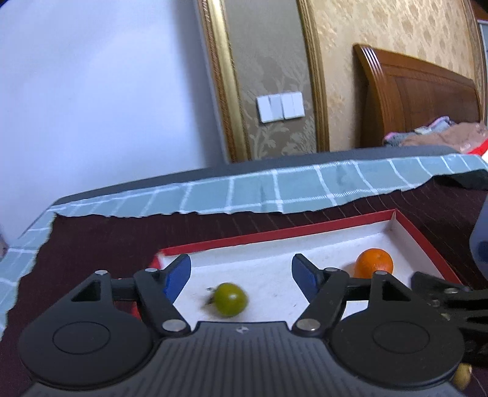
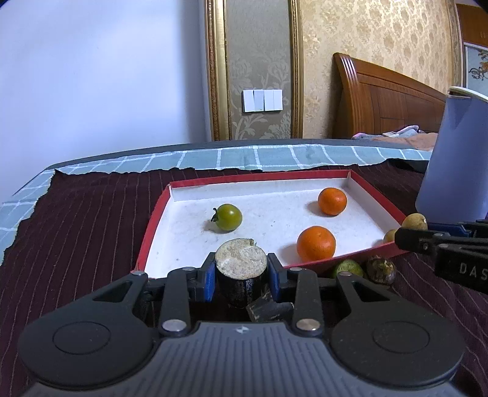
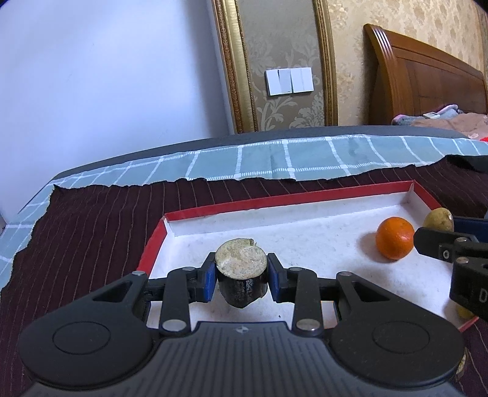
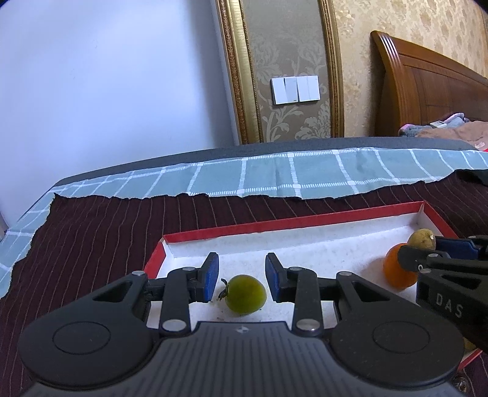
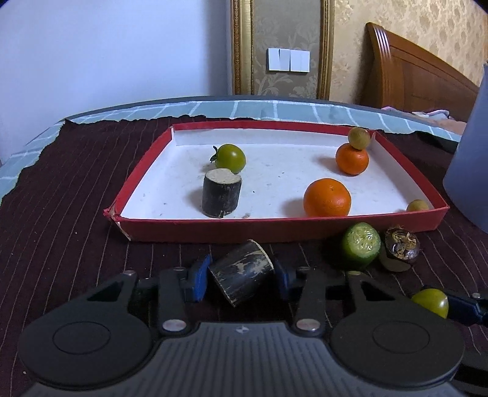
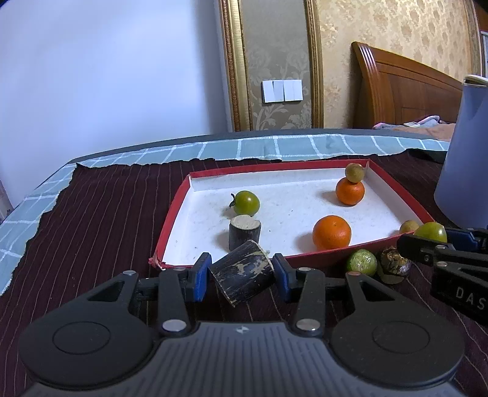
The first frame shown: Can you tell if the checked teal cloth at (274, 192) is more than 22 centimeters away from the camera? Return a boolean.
True
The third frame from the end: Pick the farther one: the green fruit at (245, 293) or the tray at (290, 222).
The tray
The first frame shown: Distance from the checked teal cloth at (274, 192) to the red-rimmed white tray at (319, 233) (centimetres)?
16.7 centimeters
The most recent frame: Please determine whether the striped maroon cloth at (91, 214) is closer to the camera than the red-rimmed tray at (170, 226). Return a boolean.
False
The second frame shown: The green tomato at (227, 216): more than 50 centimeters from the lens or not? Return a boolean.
False
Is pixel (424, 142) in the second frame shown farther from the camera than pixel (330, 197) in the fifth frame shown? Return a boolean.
True
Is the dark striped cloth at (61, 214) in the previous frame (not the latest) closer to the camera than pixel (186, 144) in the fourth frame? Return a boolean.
True
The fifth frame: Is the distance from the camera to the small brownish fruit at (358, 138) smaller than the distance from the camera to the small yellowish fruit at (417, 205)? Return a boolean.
False
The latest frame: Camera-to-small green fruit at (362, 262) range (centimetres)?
19.0 centimeters
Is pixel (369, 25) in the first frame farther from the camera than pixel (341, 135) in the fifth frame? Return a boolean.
True
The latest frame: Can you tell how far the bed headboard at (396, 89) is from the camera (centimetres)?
89.2 centimeters
